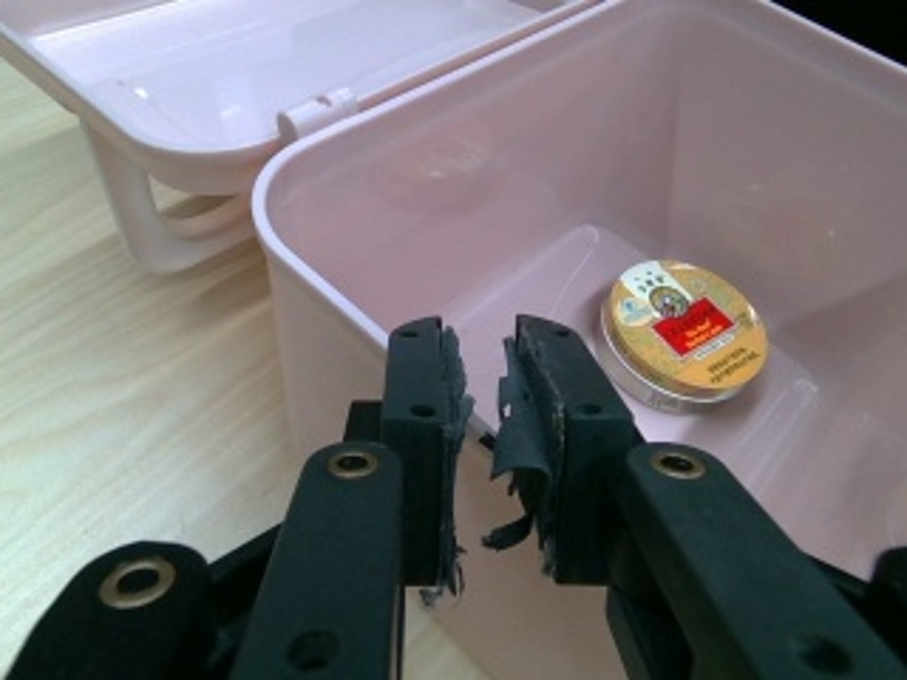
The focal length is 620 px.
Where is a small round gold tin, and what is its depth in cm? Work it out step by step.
Position in the image: (684, 332)
Endpoints: (619, 279), (733, 393)
Apparent size = √((733 - 619)² + (393 - 279)²) = 161 px
Real size ≈ 6.8 cm
Distance from the camera = focal length · real size / apparent size = 620 · 6.8 / 161 = 26.2 cm
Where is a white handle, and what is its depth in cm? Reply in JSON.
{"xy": [171, 245], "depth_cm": 25.2}
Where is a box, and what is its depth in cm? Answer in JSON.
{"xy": [681, 131], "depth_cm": 27.0}
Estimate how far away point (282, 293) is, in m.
0.129
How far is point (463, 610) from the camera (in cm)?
18.0
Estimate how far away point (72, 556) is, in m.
0.203
